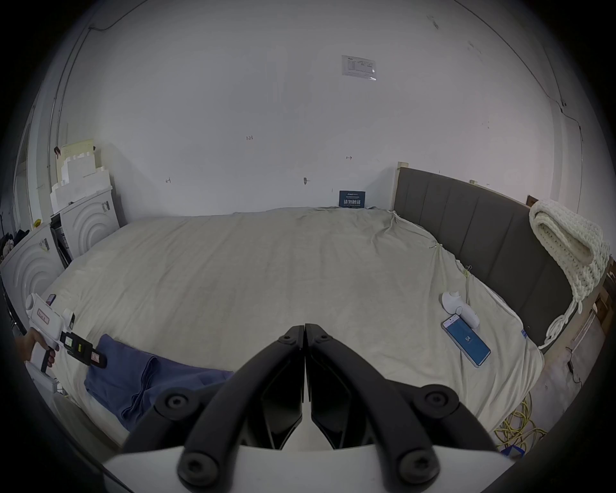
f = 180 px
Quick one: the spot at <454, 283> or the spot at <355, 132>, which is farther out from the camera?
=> the spot at <355, 132>
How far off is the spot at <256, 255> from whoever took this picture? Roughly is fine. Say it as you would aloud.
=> sixty-one centimetres
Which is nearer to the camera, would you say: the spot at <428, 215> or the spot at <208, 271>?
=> the spot at <208, 271>
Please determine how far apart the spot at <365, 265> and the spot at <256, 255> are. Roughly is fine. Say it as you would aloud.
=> thirty-seven centimetres
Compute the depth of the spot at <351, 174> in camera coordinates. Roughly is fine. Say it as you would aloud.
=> one hundred nine centimetres
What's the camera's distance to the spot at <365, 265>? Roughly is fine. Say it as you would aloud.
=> fifty-six centimetres
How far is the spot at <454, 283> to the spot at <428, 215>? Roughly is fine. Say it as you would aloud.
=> forty centimetres
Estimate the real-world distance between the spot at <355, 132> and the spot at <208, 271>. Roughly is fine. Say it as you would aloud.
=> one hundred nine centimetres
